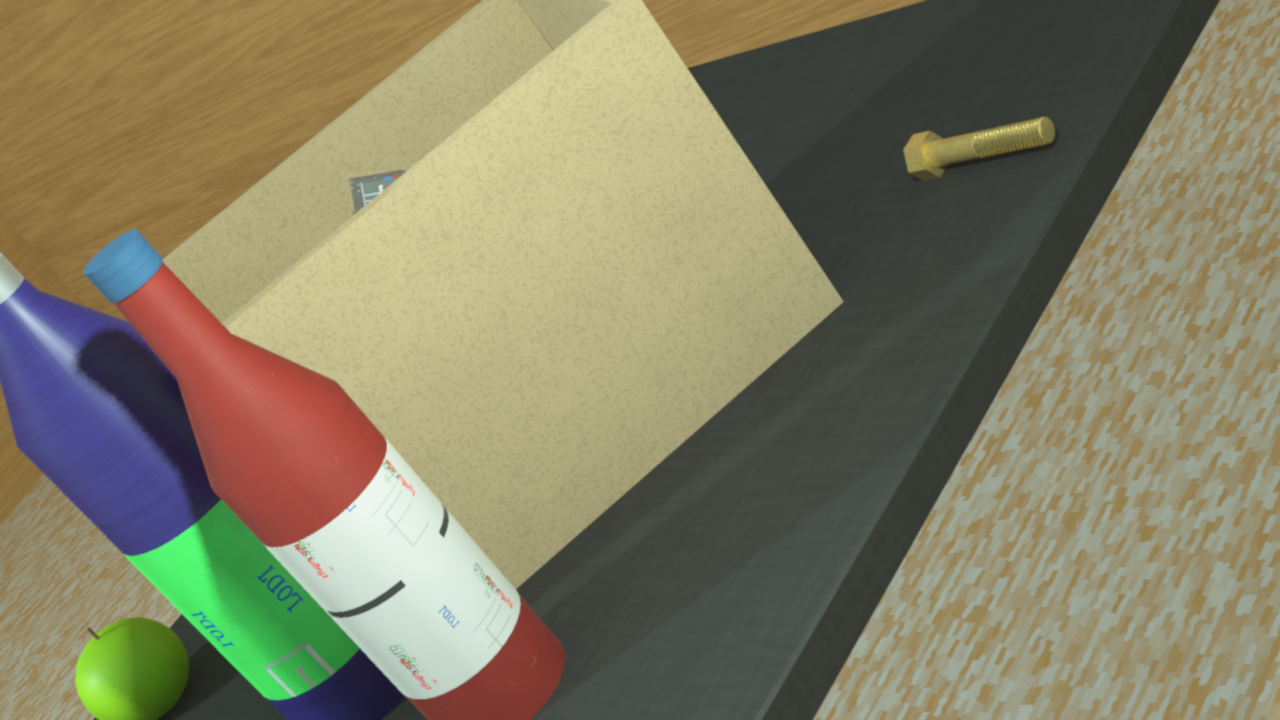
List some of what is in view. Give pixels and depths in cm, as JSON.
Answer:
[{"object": "bottle", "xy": [340, 507], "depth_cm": 80.1}]

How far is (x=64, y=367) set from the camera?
33.48 inches

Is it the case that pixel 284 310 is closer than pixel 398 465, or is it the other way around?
pixel 398 465

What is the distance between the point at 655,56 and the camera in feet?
3.040

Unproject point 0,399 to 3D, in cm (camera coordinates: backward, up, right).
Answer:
(-476.4, -10.8, -174.1)

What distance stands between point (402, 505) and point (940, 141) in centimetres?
41.7

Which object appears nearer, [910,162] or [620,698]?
[620,698]

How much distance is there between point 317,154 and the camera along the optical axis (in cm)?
106.2

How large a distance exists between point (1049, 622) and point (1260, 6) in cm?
135.0

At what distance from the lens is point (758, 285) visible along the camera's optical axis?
98.3 cm

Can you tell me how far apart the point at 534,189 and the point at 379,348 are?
11.6cm

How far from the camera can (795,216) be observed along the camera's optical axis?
1129mm

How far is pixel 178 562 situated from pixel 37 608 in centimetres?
340.2

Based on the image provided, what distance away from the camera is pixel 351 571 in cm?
81.4

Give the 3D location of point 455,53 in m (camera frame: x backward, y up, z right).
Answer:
(-1.079, 0.189, -0.114)

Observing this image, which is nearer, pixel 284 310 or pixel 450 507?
pixel 284 310

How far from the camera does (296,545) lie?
0.807m

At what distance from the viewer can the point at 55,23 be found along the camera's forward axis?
430.0 centimetres
